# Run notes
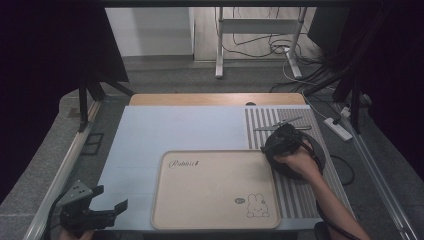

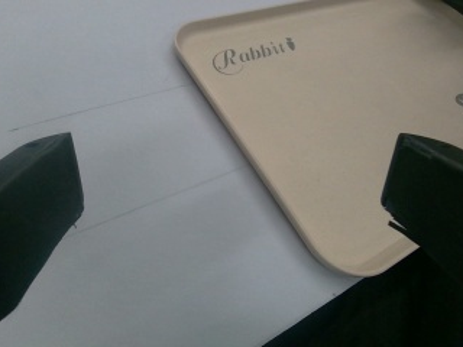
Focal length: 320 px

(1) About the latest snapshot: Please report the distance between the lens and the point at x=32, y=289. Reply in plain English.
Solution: Approximately 6.5 inches.
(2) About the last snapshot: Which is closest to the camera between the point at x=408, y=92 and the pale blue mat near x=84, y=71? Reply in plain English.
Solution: The pale blue mat near x=84, y=71 is closer.
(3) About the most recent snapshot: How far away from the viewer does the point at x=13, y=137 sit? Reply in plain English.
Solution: Maybe 8.2 inches.
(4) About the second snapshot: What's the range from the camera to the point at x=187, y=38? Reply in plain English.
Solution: It's roughly 11.7 inches from the lens.
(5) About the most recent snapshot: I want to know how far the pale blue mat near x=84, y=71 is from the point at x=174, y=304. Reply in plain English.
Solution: The distance is about 7.8 inches.
